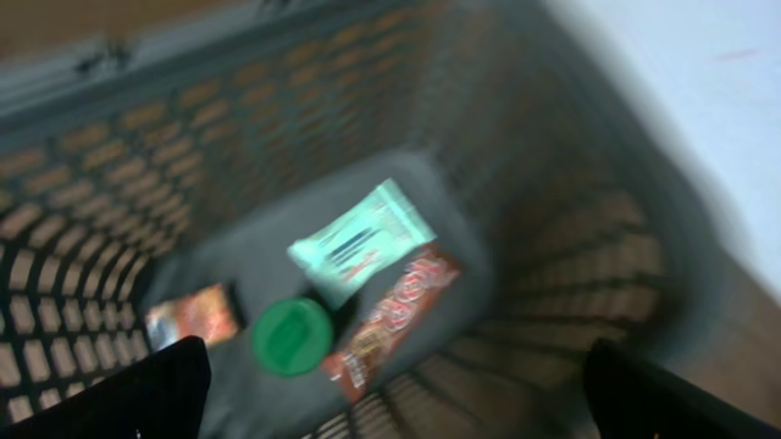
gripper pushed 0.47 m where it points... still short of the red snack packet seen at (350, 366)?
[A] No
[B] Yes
A
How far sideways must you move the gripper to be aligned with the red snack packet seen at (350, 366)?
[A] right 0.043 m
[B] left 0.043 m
B
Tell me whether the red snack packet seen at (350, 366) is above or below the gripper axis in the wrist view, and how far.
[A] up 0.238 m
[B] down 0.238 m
B
